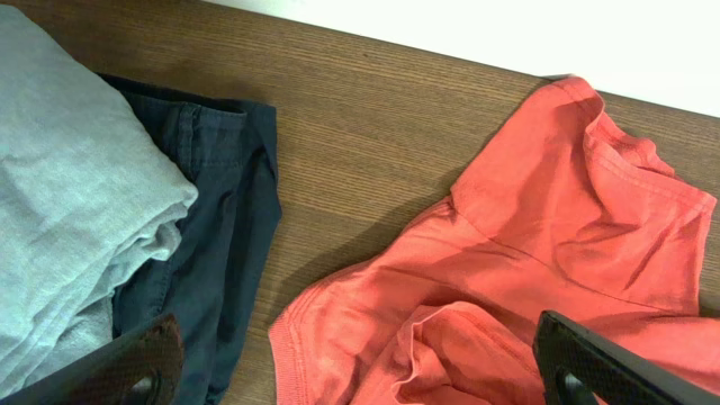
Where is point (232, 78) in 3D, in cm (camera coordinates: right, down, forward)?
(-10.4, -10.1, 29.3)

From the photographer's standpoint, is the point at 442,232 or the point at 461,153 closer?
the point at 442,232

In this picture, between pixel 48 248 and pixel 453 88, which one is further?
pixel 453 88

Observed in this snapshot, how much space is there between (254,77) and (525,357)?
0.995 feet

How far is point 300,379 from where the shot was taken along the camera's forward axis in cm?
26.8

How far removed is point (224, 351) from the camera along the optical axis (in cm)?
25.1

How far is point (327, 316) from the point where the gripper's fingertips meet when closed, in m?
0.180

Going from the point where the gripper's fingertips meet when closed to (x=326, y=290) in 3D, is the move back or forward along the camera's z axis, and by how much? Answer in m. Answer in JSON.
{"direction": "forward", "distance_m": 0.170}

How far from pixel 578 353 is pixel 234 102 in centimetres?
25.8

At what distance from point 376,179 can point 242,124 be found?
0.352 ft

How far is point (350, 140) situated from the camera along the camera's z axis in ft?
0.958

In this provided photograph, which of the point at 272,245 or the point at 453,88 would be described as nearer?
the point at 272,245

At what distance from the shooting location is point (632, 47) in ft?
0.994

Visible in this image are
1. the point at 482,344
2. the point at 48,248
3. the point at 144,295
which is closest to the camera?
the point at 48,248

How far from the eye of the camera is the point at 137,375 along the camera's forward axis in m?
0.077

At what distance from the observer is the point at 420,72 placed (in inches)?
11.84

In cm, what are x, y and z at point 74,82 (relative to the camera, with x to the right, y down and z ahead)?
(-16.7, -7.1, 21.1)

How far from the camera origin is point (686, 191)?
288 millimetres

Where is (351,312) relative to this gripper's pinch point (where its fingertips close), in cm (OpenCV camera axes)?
(-0.6, 4.6, 17.4)

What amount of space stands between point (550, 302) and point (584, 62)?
0.658 feet

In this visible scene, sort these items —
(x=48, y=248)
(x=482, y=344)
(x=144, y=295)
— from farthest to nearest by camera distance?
(x=482, y=344) → (x=144, y=295) → (x=48, y=248)

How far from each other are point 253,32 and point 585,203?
30.0 cm

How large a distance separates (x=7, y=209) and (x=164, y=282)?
8.8 cm

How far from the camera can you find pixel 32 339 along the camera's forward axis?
19.8 cm

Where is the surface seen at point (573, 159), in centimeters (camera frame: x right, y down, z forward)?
(16.9, -3.6, 29.0)

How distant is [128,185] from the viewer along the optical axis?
0.661 ft

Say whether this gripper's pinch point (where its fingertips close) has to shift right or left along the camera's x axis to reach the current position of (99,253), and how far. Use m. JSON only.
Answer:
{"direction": "left", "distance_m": 0.138}
